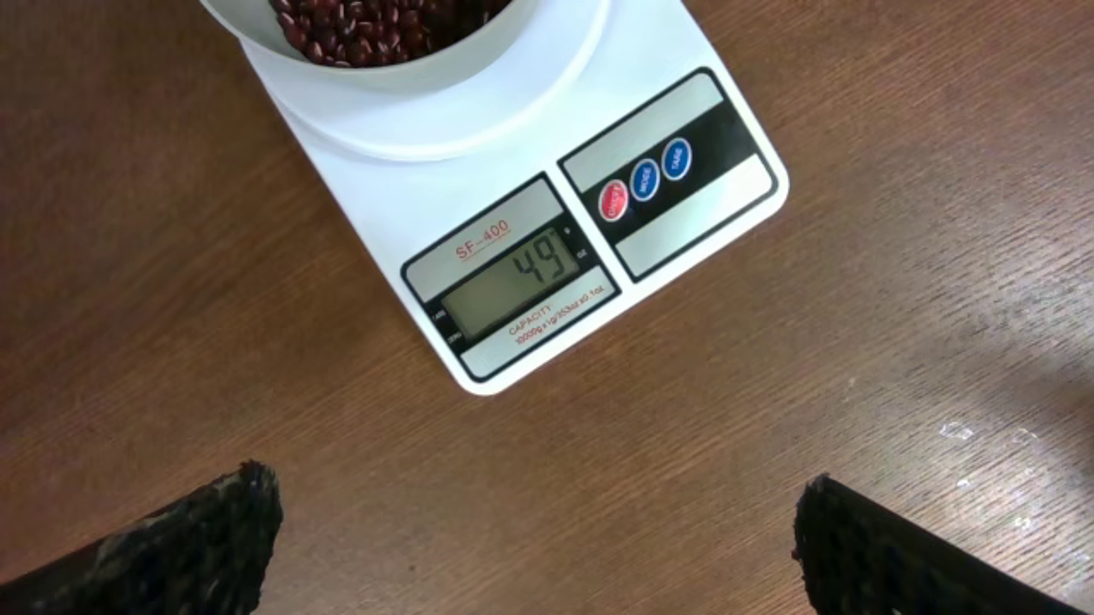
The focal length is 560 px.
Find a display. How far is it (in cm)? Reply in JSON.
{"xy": [537, 265], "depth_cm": 21.4}
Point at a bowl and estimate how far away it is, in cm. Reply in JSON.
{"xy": [453, 65], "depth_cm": 17.8}
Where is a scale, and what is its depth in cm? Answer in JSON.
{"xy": [544, 185], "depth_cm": 21.1}
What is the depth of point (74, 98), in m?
0.244
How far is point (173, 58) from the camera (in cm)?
24.2
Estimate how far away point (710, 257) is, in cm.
22.9
